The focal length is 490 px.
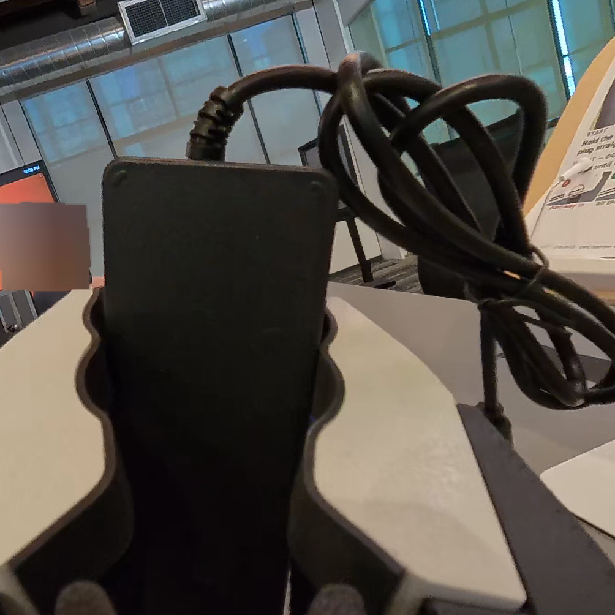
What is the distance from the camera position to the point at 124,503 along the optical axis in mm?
72

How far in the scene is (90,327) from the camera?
0.329 feet

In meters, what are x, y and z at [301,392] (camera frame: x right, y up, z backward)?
(-0.002, -0.019, -0.111)

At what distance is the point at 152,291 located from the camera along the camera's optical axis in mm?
103

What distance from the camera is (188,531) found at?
115mm

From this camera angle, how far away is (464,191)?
4.821ft

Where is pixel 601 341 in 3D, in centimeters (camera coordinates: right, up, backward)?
(7.1, -1.0, -14.0)

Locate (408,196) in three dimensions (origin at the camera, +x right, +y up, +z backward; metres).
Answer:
(0.021, 0.024, -0.118)

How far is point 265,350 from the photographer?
108 mm

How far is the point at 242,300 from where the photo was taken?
105mm

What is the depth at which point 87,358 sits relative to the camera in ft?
0.298

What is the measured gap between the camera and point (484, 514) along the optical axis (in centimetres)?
7.5
